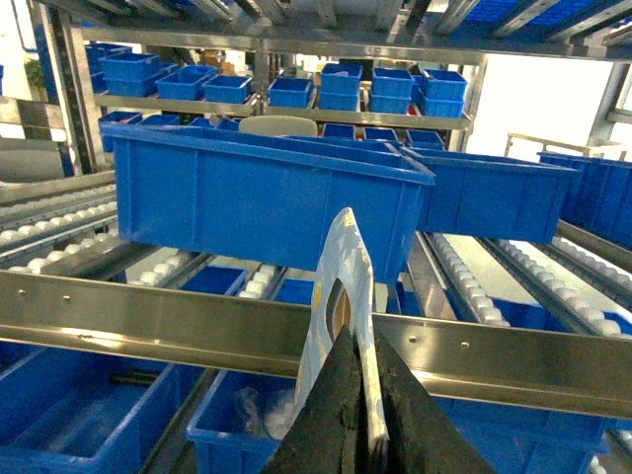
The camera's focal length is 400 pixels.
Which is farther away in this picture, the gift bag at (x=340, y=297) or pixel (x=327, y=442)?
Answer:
gift bag at (x=340, y=297)
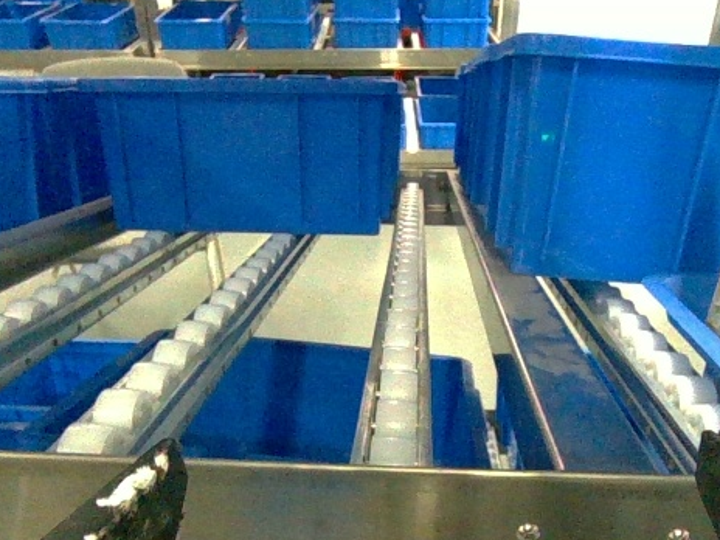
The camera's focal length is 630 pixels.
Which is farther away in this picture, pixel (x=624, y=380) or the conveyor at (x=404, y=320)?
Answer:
conveyor at (x=404, y=320)
